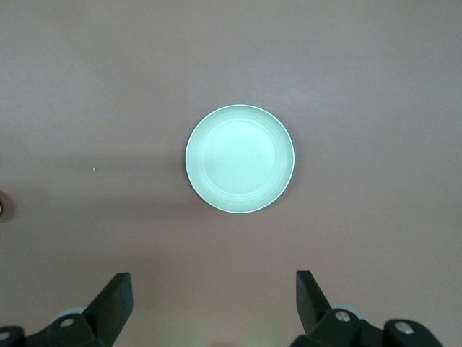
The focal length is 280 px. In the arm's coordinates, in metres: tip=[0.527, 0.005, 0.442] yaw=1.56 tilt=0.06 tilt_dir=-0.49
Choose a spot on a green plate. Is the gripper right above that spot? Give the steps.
Green plate: pixel (240, 158)
Going straight down, the gripper lands at: (230, 168)
Gap right in the picture ~ 0.020 m
Gap up in the picture ~ 0.021 m
Picture right, in the arm's axes = (cos(yaw), sin(yaw)) = (cos(1.56), sin(1.56)) = (0.011, 1.000)
Picture up, in the arm's axes = (-sin(yaw), cos(yaw)) = (-1.000, 0.011)
Move = gap right * picture right + gap up * picture up = 0.020 * (0.011, 1.000) + 0.021 * (-1.000, 0.011) = (-0.021, 0.020) m
Goal = tip + move = (0.527, 0.005) + (-0.021, 0.020) = (0.506, 0.025) m
Length of the move = sqrt((-0.021)**2 + 0.020**2) = 0.029 m
Lined up (within 0.02 m)? 0.029 >= 0.02, so no
